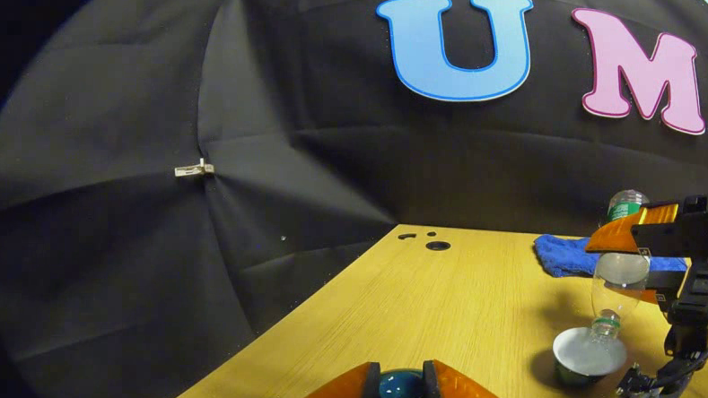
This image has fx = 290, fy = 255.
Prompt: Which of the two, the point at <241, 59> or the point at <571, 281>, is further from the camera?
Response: the point at <241, 59>

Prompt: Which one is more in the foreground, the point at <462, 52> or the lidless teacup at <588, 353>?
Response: the lidless teacup at <588, 353>

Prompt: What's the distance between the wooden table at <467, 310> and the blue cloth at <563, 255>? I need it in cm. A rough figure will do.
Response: approx. 26 cm

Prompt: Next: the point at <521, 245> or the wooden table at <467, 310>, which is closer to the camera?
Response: the wooden table at <467, 310>

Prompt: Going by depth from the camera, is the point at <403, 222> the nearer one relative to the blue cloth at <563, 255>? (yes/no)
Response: no

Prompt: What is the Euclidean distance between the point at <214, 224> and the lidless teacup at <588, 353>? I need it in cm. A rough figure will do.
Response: approx. 76 cm

